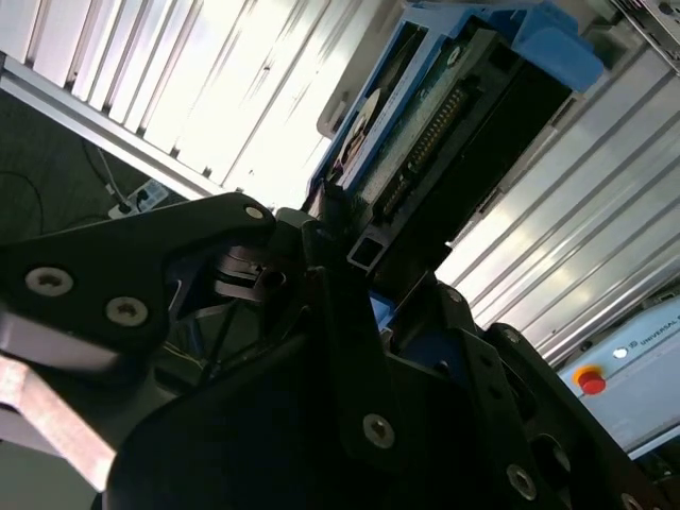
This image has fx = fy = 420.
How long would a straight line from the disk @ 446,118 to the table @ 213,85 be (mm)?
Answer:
375 millimetres
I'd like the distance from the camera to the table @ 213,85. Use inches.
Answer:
16.6 inches
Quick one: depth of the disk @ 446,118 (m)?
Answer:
0.107 metres
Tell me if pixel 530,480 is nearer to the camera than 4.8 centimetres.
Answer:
No
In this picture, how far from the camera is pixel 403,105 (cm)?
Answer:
14.0 centimetres
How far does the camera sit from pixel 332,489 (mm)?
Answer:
62 millimetres
